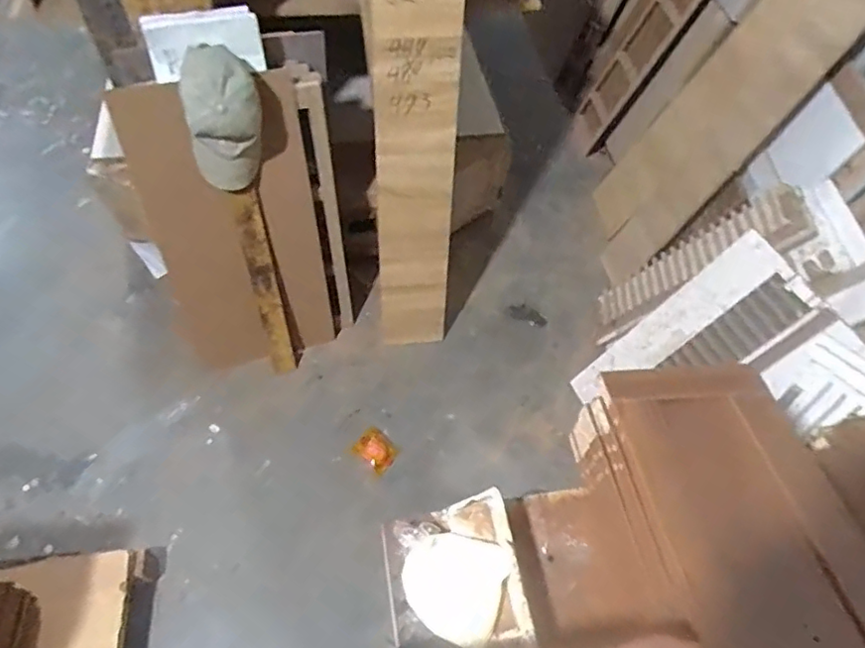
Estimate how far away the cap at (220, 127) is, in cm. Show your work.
Endpoints: (205, 43), (240, 191)
Real span ≈ 31.4 cm
Apparent span = √((240 − 205)² + (191 − 43)²) = 152 px
Focal length ≈ 580 px
Depth = focal length × real span / apparent span = 580 × 31.4 / 152 = 119.8 cm
